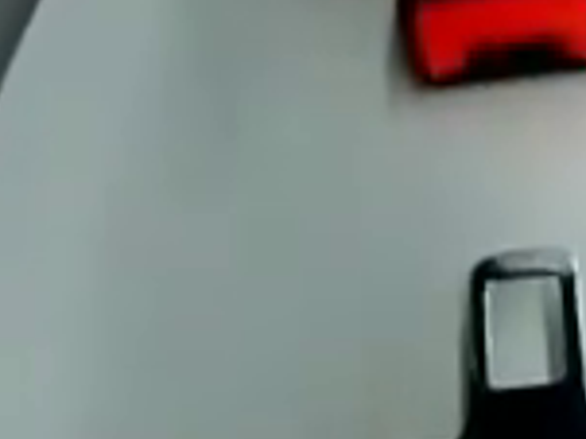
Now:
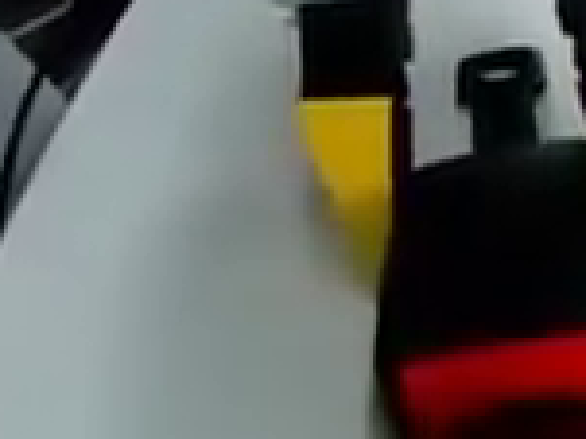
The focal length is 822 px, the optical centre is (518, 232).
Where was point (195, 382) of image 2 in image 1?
[238, 39]
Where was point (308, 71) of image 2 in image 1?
out of view
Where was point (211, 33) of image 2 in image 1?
out of view
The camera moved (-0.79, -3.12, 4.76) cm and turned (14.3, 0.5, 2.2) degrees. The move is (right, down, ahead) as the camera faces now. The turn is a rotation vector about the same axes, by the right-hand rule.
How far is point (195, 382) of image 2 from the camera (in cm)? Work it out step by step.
Match in image 1: (238, 39)
Lens distortion: too large to triangulate
Depth ≈ 18.2 cm
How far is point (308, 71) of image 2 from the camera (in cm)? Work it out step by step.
Match in image 1: out of view, so can't triangulate
Depth ≈ 17.6 cm
